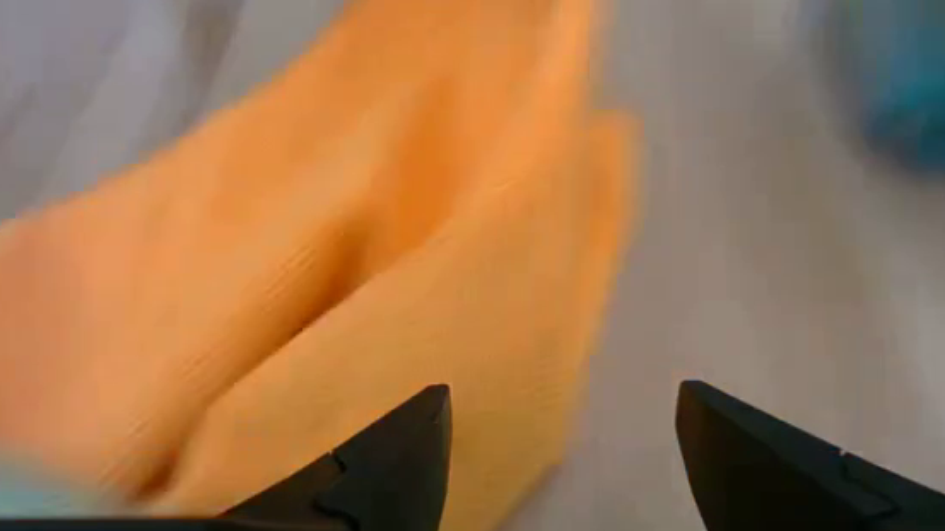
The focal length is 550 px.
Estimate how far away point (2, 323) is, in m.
0.156
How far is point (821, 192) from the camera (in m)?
0.200
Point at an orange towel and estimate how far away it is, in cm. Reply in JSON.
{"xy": [281, 299], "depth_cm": 16.1}
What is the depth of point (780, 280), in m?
0.179
